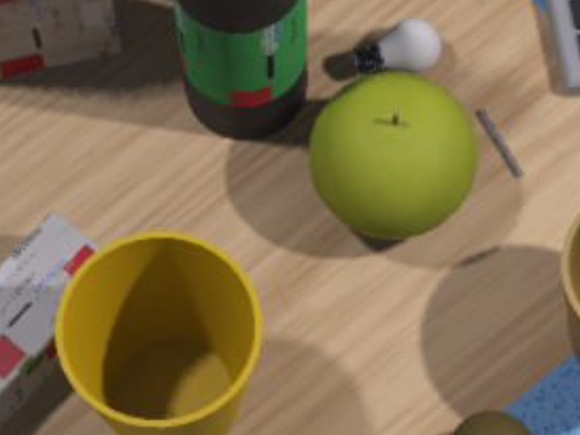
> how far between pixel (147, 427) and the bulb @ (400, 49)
9.8 in
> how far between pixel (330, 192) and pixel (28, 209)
6.0 in
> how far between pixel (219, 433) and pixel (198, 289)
2.6 in
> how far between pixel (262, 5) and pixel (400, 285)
6.7 in
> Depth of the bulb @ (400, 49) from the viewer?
41.8 in
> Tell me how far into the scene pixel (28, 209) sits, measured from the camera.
41.7 in
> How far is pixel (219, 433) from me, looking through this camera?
38.9 in
